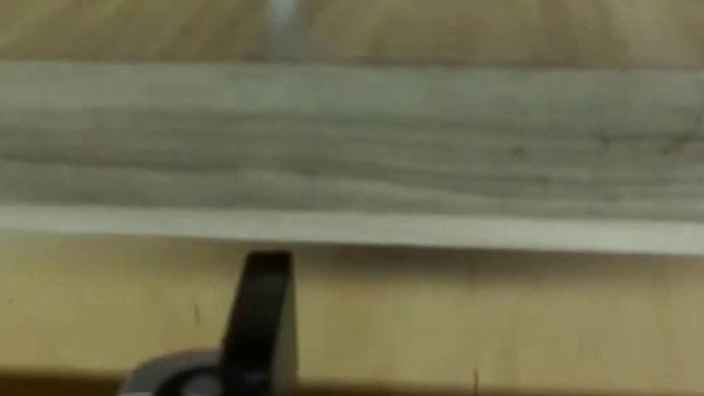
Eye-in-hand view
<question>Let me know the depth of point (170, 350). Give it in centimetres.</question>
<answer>It's about 27.1 cm away.</answer>
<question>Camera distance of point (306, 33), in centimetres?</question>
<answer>Somewhere near 13.4 cm.</answer>
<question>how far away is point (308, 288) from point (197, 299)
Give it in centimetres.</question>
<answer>Around 3.0 cm.</answer>
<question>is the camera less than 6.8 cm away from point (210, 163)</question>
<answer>No.</answer>
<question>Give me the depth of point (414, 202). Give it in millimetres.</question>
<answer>Roughly 126 mm from the viewpoint.</answer>
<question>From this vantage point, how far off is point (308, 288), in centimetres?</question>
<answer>About 25.9 cm from the camera.</answer>
